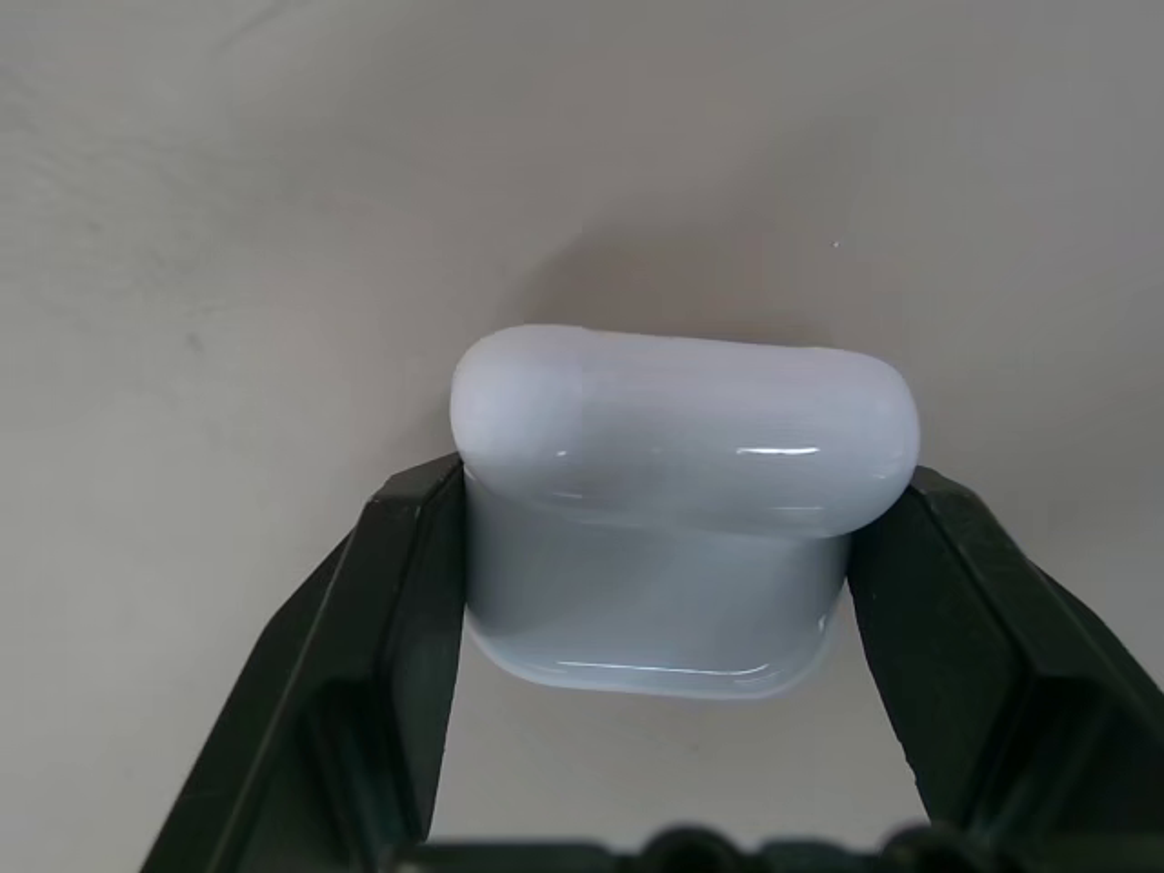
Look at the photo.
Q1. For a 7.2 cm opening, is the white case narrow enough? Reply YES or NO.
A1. YES.

